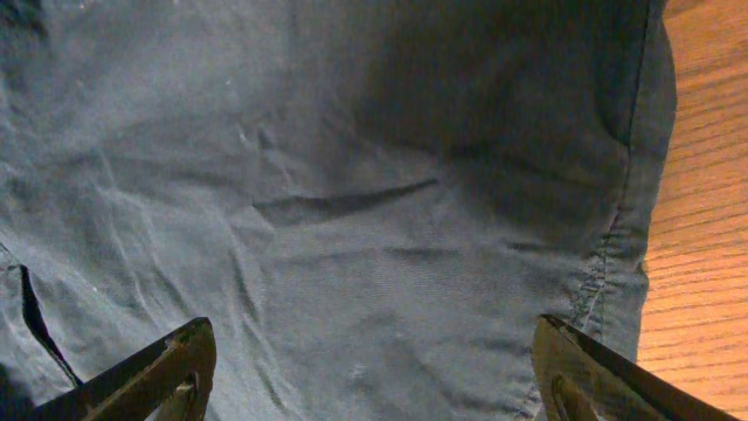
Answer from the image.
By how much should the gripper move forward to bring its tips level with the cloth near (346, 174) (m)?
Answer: 0.071
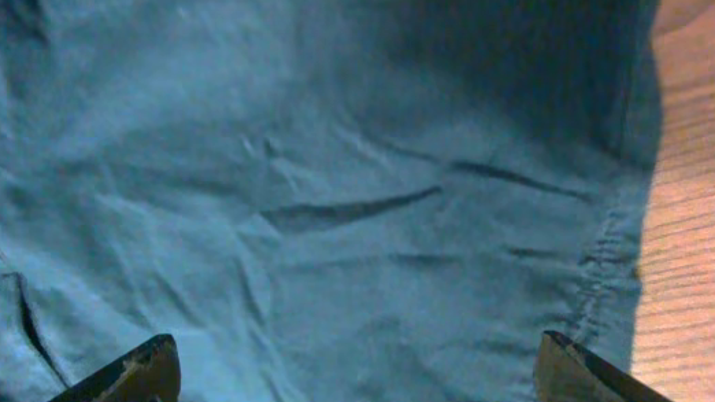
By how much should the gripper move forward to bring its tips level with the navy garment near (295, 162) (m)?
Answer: 0.101
